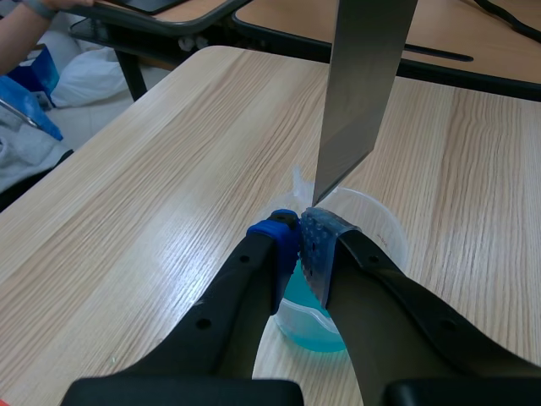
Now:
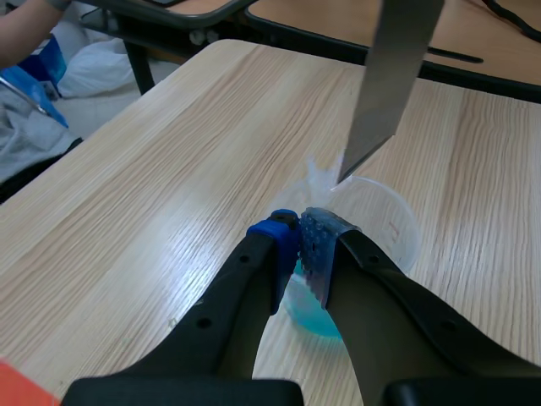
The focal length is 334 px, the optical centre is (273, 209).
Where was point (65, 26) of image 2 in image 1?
[56, 36]
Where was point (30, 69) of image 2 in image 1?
[22, 80]
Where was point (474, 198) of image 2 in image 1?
[467, 200]
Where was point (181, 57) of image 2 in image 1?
[171, 63]
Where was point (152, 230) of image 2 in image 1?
[140, 245]
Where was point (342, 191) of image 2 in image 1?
[330, 201]
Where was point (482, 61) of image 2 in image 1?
[471, 59]
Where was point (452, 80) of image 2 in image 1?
[442, 79]
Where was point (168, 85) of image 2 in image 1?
[158, 92]
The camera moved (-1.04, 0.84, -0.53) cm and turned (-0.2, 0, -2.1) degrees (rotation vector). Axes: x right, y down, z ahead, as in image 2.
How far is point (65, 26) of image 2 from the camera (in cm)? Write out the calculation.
Match in image 1: (56, 36)
Lens distortion: small
Without the rotation = (56, 36) rotated by (0.2, 0, 2.1) degrees = (62, 27)
Parallax in x = 62 - 65 = -3 px, too small to triangulate
Estimated depth ~ 192.6 cm
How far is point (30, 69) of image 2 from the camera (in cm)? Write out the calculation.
Match in image 1: (22, 80)
Lens distortion: small
Without the rotation = (22, 80) rotated by (0.2, 0, 2.1) degrees = (27, 70)
Parallax in x = 27 - 30 = -3 px, too small to triangulate
Estimated depth ~ 165.9 cm
